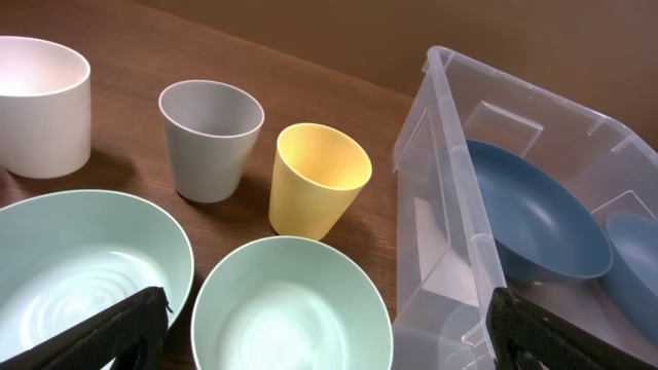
(1) Which object is closer to the gripper's fingertips, the yellow cup at (323, 168) or the green bowl at (291, 315)?
Solution: green bowl
(2) The gripper should line up with the grey cup at (213, 116); which way should it move sideways?
Solution: left
(3) which way does the grey cup at (213, 116) move in the image to get to the green bowl at (291, 315), up or down?
Solution: down
